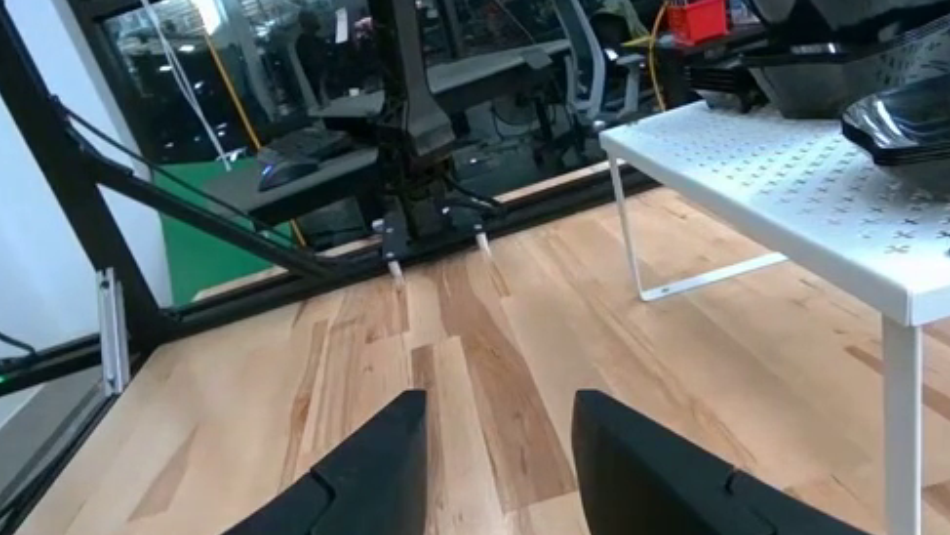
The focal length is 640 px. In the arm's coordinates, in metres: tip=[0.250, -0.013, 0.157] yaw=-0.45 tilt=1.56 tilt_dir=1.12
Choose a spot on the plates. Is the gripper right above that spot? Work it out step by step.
Plates: at (943, 112)
Where the gripper would land: below the image
Offset right in the image ≈ 0.169 m
Offset up in the image ≈ 0.139 m
Image right, in the arm's axes = (cos(yaw), sin(yaw)) = (cos(-0.45), sin(-0.45)) = (0.900, -0.435)
Image up, in the arm's axes = (-sin(yaw), cos(yaw)) = (0.435, 0.900)
Move = offset right × image right + offset up × image up = 0.169 × (0.900, -0.435) + 0.139 × (0.435, 0.900) = (0.213, 0.052) m
Goal = tip + move = (0.250, -0.013) + (0.213, 0.052) = (0.463, 0.039) m
Distance to move = √(0.213² + 0.052²) = 0.219 m
Lined up (within 0.02 m)? 0.219 ≥ 0.02, so no
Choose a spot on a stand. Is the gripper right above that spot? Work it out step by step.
Stand: at (828, 207)
Where the gripper would land: below the image
Offset right in the image ≈ 0.124 m
Offset up in the image ≈ 0.136 m
Image right, in the arm's axes = (cos(yaw), sin(yaw)) = (cos(-0.45), sin(-0.45)) = (0.900, -0.435)
Image up, in the arm's axes = (-sin(yaw), cos(yaw)) = (0.435, 0.900)
Move = offset right × image right + offset up × image up = 0.124 × (0.900, -0.435) + 0.136 × (0.435, 0.900) = (0.171, 0.068) m
Goal = tip + move = (0.250, -0.013) + (0.171, 0.068) = (0.421, 0.055) m
Distance to move = √(0.171² + 0.068²) = 0.184 m
Lined up (within 0.02 m)? 0.184 ≥ 0.02, so no
